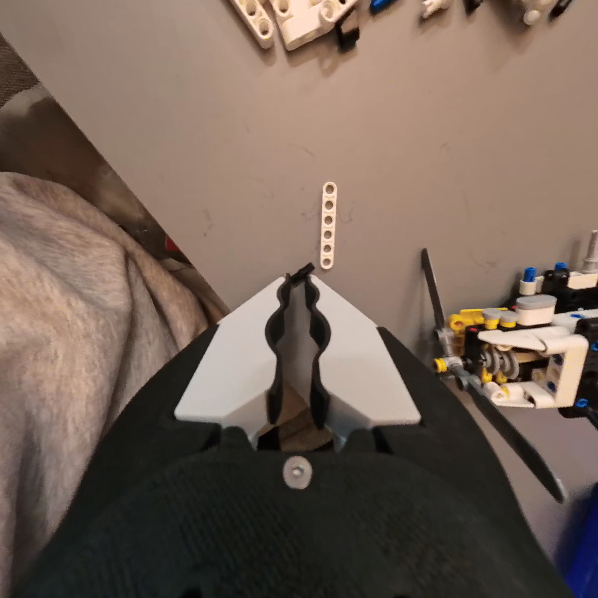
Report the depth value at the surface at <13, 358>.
roughly 12.4 cm
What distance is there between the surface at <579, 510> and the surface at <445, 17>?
roughly 40.8 cm
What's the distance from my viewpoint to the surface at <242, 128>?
roughly 12.9 cm
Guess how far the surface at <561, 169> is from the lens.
roughly 13.7 cm
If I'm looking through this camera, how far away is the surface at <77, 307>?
roughly 14.5 cm
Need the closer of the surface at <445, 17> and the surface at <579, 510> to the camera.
the surface at <445, 17>
